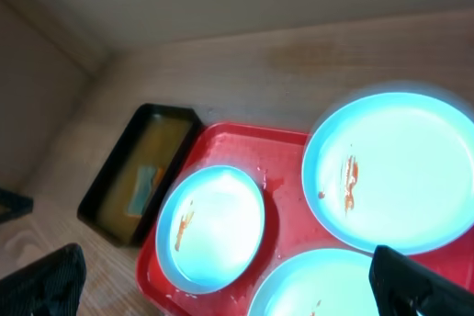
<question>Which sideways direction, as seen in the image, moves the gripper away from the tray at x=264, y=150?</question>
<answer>Left.</answer>
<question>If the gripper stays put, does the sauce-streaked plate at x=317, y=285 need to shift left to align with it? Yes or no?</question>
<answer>Yes.</answer>
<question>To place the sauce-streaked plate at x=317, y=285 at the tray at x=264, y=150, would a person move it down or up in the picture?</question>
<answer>Up.</answer>
